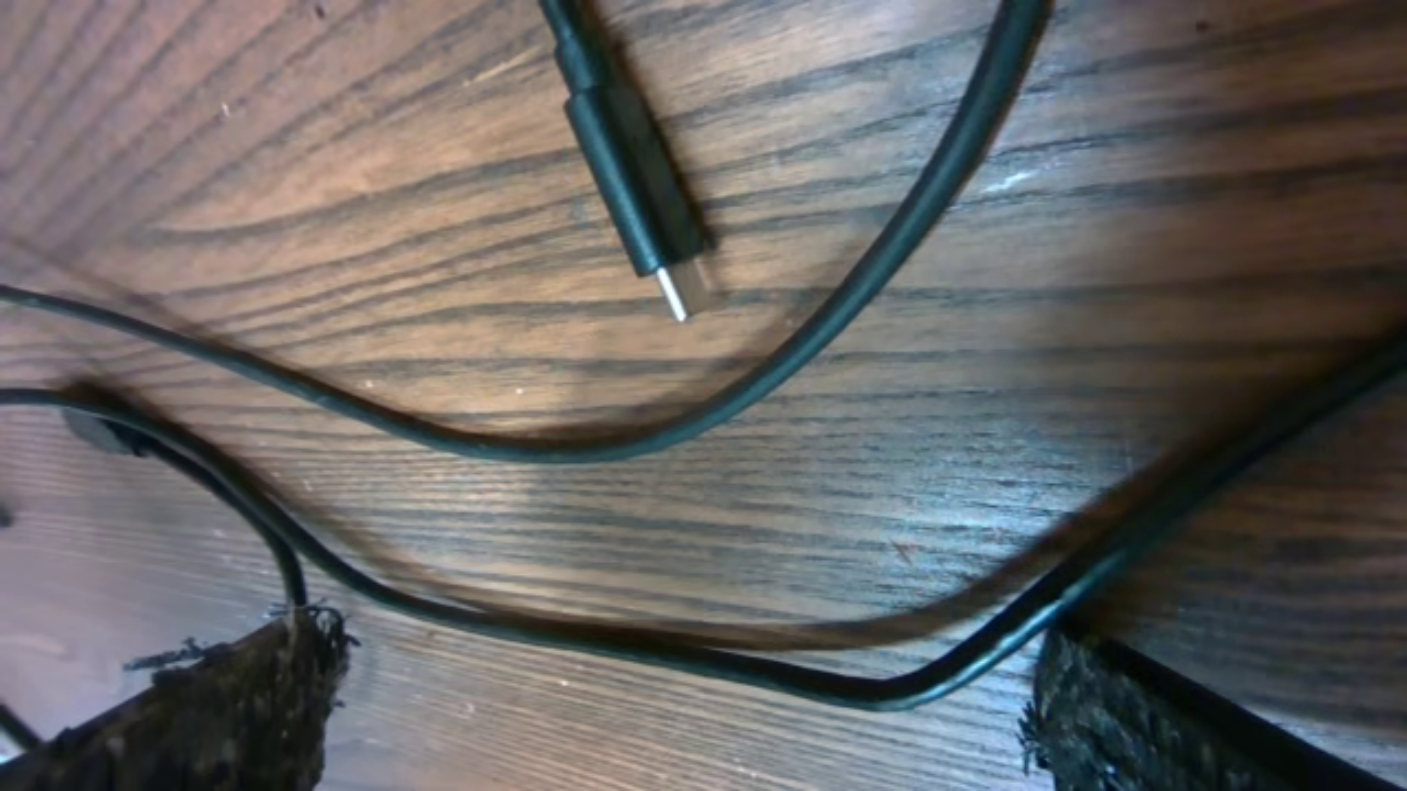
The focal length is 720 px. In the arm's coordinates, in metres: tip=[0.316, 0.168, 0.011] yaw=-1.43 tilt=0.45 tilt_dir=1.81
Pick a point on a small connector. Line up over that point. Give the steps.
Small connector: pixel (607, 113)
Spot straight below the gripper: (763, 549)
Offset right in the picture ≈ -0.021 m
Offset up in the picture ≈ 0.065 m
Picture right, in the arm's axes = (cos(yaw), sin(yaw)) = (cos(-1.43), sin(-1.43)) = (0.140, -0.990)
Picture up, in the arm's axes = (-sin(yaw), cos(yaw)) = (0.990, 0.140)
Move = offset right * picture right + offset up * picture up = -0.021 * (0.140, -0.990) + 0.065 * (0.990, 0.140) = (0.061, 0.030) m
Goal = tip + move = (0.316, 0.168) + (0.061, 0.030) = (0.377, 0.198) m
Distance to move = sqrt(0.061^2 + 0.030^2) = 0.068 m
Lined up already (within 0.02 m)? 0.068 >= 0.02, so no
